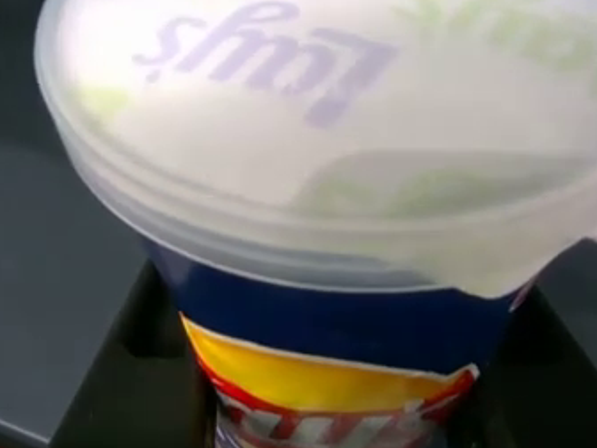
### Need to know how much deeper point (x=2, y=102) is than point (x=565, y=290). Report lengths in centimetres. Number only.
7.1

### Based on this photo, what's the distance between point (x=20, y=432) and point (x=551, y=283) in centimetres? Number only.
24.3

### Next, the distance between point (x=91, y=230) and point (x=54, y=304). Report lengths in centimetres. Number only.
4.4

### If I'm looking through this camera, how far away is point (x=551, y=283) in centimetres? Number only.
28.1

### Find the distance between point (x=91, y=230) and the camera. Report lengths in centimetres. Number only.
29.4

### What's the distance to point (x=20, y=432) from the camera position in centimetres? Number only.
23.3

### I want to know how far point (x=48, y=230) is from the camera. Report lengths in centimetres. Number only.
29.4

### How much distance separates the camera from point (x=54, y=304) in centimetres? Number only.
26.9

